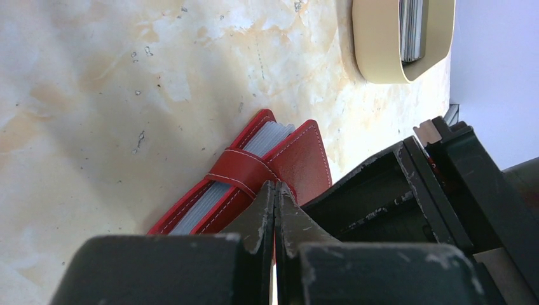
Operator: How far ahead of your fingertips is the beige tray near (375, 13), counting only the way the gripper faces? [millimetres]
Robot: Moving straight along its axis, the tool tip reaches the level of the beige tray near (375, 13) after 147 millimetres.
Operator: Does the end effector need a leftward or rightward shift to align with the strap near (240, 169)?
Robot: Compared with the jaws, the strap near (240, 169) is off to the left.
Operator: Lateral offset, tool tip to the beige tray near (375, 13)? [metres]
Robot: With respect to the gripper tips, the lateral displacement of the beige tray near (375, 13) is 0.082 metres to the right.
